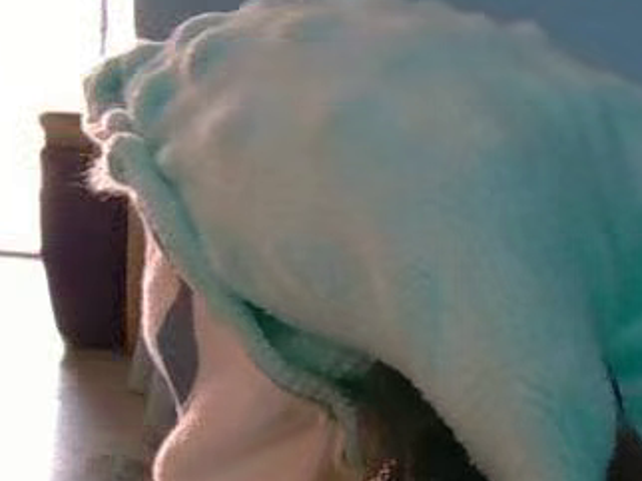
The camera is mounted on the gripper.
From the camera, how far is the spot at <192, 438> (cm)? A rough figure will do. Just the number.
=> 14
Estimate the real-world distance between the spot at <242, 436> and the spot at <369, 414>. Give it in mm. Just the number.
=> 44
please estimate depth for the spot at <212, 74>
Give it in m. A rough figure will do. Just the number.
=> 0.12
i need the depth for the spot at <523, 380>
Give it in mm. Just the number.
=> 62
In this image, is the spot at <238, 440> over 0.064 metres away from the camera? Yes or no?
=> yes
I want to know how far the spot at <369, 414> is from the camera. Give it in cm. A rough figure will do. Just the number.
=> 8
